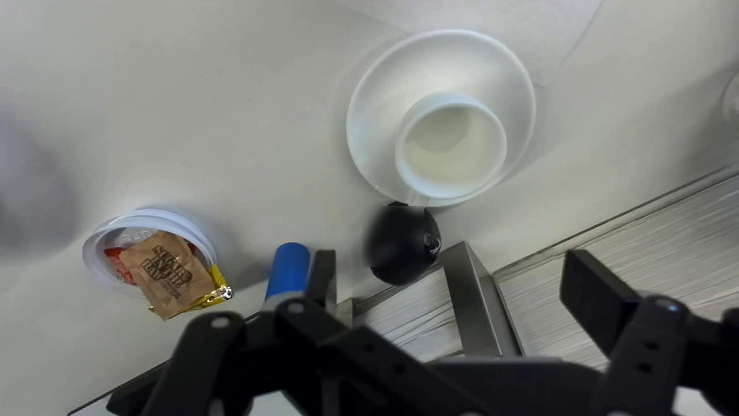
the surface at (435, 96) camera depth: 25 centimeters
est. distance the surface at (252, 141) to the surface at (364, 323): 18 centimeters
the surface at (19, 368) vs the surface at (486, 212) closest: the surface at (486, 212)
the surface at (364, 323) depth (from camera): 37 centimeters
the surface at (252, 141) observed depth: 29 centimeters
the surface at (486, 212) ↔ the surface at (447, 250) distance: 5 centimeters
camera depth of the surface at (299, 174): 31 centimeters
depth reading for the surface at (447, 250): 36 centimeters
